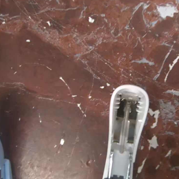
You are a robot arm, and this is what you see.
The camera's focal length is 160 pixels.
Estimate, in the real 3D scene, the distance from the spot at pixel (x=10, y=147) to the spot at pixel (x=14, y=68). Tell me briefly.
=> About 6.8 centimetres.
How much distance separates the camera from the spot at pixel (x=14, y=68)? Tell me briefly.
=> The depth is 17.3 centimetres.
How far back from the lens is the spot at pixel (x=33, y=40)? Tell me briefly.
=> The spot at pixel (x=33, y=40) sits about 17.4 centimetres away.
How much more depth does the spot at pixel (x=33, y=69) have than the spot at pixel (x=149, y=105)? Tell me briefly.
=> That's about 2.3 centimetres.
